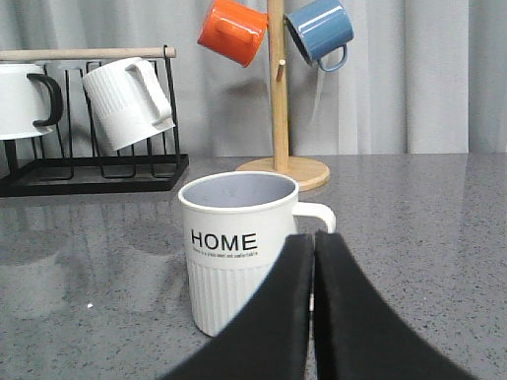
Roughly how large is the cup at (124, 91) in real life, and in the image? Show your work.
Actual size ≈ 9.8 cm
Endpoints: (111, 62), (145, 138)
Size in pixels = sqrt((145 - 111)^2 + (138 - 62)^2) = 83 px
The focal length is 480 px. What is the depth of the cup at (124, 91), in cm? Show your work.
Distance = focal length * actual size / size in pixels = 480 * 9.8 / 83 = 56.7 cm
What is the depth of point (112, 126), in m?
0.60
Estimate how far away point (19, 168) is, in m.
0.68
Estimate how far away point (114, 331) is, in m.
0.34
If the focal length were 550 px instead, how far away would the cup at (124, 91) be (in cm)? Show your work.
Distance = focal length * actual size / size in pixels = 550 * 9.8 / 83 = 64.9 cm
